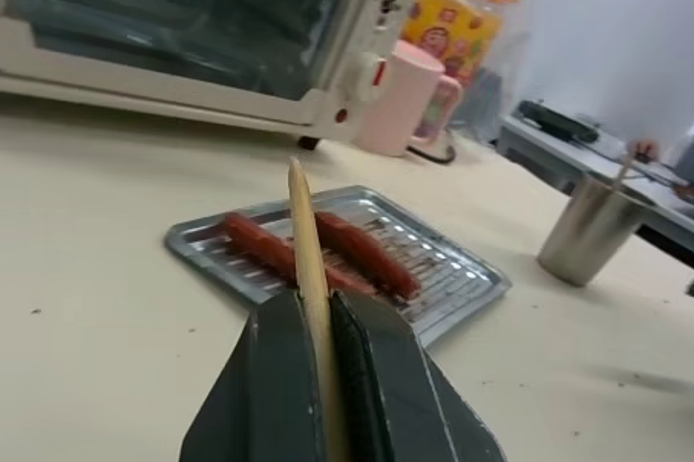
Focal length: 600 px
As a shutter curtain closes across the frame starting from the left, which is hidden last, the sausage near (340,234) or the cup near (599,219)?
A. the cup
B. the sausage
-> A.
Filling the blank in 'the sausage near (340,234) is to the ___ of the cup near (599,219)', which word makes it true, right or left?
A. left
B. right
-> A.
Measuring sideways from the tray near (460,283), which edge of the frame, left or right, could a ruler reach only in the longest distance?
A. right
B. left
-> B.
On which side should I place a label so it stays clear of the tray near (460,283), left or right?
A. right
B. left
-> B.
